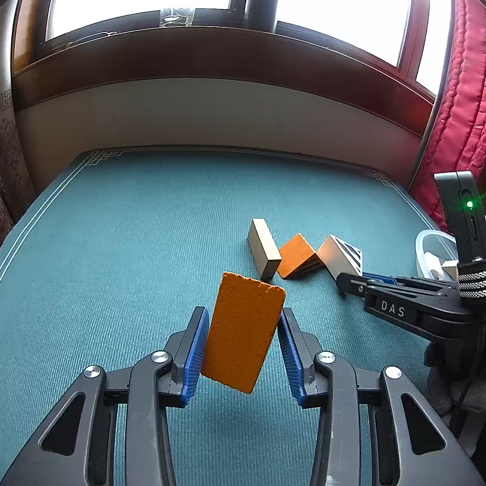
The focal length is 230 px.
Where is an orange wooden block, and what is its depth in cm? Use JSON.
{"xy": [248, 306], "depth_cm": 10.0}
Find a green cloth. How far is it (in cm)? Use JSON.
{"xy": [107, 267], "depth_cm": 20.4}
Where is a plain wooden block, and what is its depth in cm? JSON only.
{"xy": [264, 252], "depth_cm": 20.9}
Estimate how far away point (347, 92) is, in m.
0.368
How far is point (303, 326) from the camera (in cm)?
18.8
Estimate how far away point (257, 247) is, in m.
0.226
